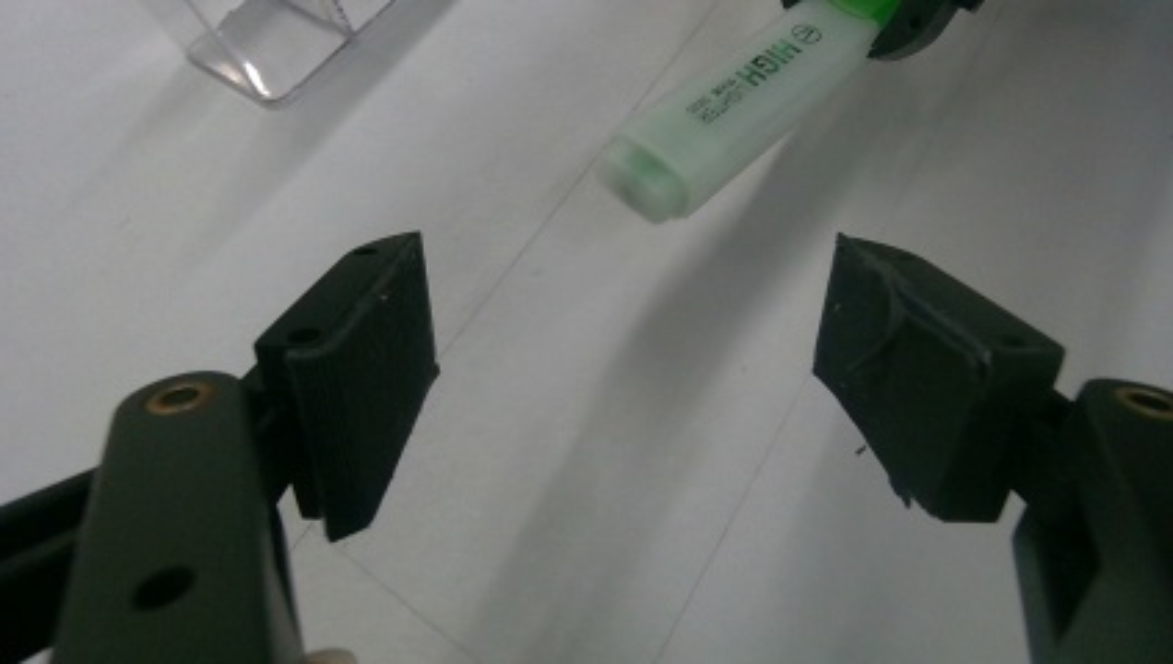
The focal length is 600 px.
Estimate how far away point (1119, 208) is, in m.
0.18
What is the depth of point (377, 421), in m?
0.09
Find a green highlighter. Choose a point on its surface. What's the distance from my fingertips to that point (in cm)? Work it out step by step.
Where the fingertips would meet: at (613, 306), depth ≈ 10.8 cm
Green highlighter: at (681, 148), depth ≈ 12.9 cm
Forward = object depth - fingertip depth = 12.9 - 10.8 = 2.1 cm
Right of the fingertips ≈ 1.6 cm
Down from the fingertips ≈ -3.5 cm
Straight-line distance = sqrt(forward^2 + right^2 + down^2) = sqrt(2.1^2 + 1.6^2 + (-3.5)^2) = 4.4 cm
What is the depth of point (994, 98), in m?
0.20
